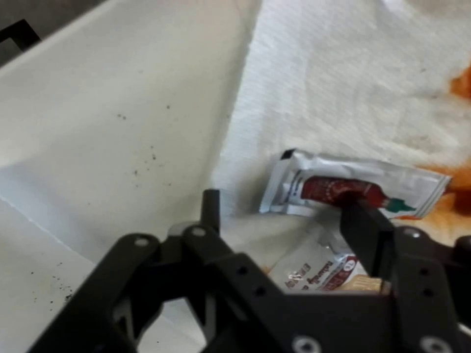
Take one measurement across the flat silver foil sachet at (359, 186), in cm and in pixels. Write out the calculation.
Physical size ~ 7.8 cm
Opposite edges: (268, 180), (444, 192)
Size in the image = sqrt((444 - 268)**2 + (192 - 180)**2) = 176 px
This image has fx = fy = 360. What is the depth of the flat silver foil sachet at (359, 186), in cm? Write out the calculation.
Depth = focal length * physical size / size in the image = 360 * 7.8 / 176 = 16.0 cm
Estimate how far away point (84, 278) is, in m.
0.217
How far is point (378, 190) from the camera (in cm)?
16.0
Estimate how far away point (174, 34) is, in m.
0.129
